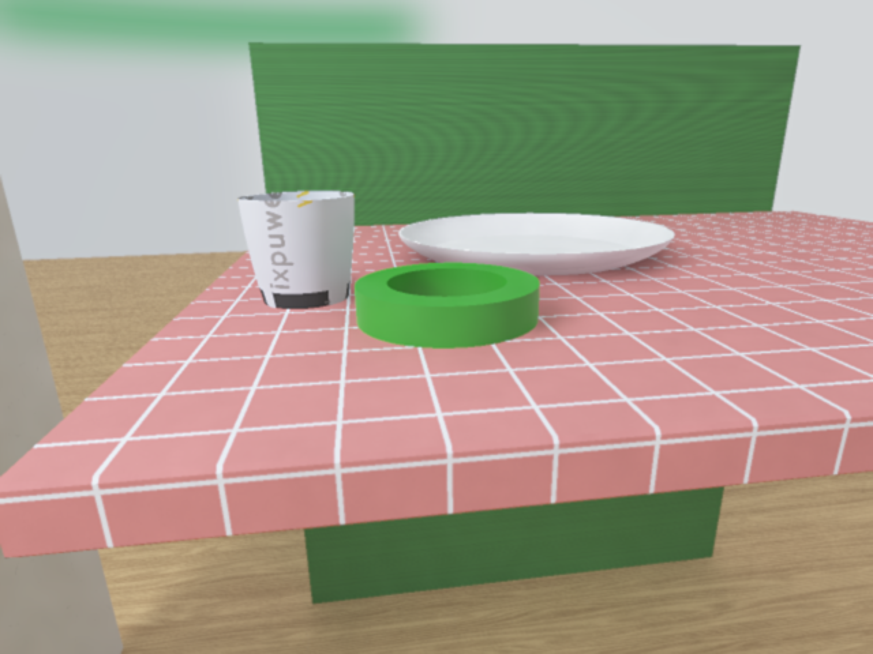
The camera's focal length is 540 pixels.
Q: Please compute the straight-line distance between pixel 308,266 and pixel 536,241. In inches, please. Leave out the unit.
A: 12.3
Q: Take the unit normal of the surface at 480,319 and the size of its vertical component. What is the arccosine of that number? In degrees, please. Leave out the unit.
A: 90
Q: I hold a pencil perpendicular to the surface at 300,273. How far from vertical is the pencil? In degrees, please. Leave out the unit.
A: 82
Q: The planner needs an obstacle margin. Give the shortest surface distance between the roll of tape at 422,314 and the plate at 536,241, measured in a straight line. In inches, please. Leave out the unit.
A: 1.5
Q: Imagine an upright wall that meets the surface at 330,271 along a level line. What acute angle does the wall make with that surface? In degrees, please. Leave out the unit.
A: 8
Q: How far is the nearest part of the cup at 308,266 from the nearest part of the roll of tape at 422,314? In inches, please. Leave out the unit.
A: 0.9
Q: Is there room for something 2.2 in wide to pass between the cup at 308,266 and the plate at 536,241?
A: yes
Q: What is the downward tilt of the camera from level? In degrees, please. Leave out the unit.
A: 18
